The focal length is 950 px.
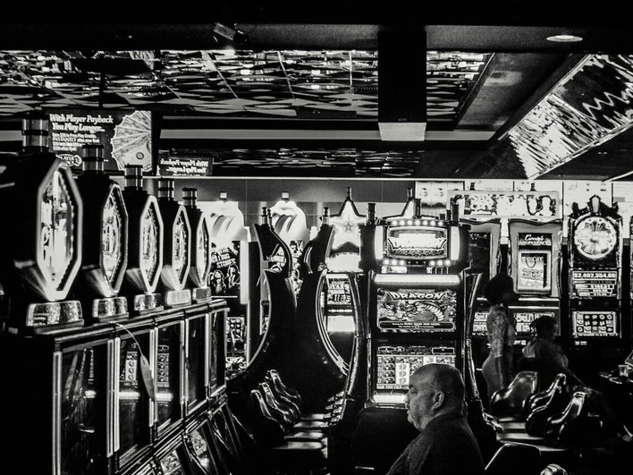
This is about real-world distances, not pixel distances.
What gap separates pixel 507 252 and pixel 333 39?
707 centimetres

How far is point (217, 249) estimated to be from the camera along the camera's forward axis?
1235cm

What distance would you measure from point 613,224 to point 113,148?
644 cm

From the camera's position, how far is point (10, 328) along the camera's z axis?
89.3 inches

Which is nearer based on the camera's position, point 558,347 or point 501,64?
point 501,64

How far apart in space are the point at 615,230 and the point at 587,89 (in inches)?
199

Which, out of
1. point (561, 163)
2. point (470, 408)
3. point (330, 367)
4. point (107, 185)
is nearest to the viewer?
point (107, 185)

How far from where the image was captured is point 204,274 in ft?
16.8

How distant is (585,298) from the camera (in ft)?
36.6

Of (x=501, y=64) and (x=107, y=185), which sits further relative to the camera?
(x=501, y=64)

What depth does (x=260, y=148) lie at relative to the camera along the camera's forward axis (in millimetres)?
10879

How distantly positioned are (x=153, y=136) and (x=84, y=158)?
4.05 meters

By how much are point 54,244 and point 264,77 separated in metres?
6.17

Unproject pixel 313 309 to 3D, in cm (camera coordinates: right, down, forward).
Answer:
(-2, 60, 776)

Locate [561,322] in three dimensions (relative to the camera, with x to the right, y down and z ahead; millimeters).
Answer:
(2925, 1015, 11190)

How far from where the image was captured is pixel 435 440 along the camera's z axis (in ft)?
11.3

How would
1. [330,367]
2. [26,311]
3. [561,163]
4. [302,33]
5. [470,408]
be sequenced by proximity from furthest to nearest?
[561,163] > [330,367] > [470,408] > [302,33] > [26,311]

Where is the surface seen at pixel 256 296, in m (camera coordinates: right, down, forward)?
(-0.54, 0.53, 8.50)

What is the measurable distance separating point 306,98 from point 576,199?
20.6 ft

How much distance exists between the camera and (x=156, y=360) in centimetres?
328

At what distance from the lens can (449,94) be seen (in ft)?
30.3

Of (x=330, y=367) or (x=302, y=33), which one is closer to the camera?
(x=302, y=33)

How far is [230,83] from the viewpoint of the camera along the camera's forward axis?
8.74 meters
